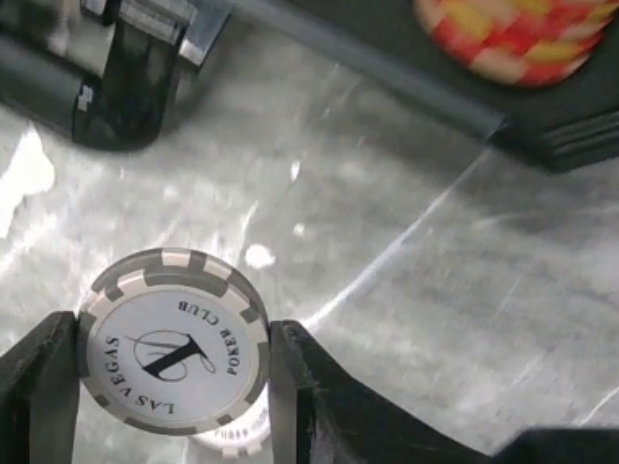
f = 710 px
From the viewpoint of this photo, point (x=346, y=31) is 0.16 m away.
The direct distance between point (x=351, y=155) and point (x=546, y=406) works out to 0.09 m.
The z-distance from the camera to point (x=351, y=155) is 0.21 m.
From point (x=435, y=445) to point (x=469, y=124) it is 0.09 m.
